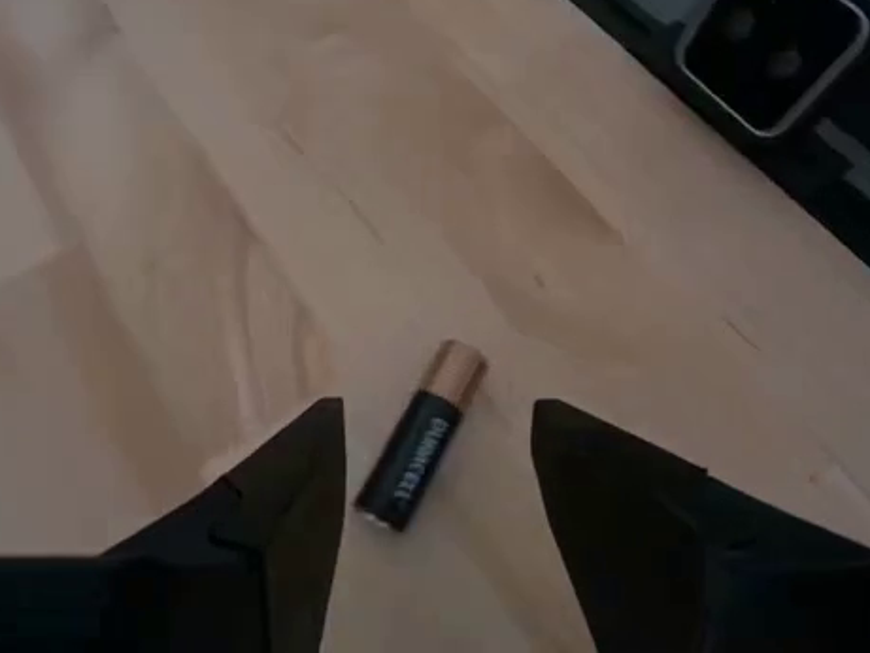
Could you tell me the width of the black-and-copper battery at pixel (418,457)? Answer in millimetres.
13 millimetres
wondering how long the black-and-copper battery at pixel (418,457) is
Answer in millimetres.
51 millimetres
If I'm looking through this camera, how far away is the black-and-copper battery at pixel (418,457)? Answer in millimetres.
150 millimetres
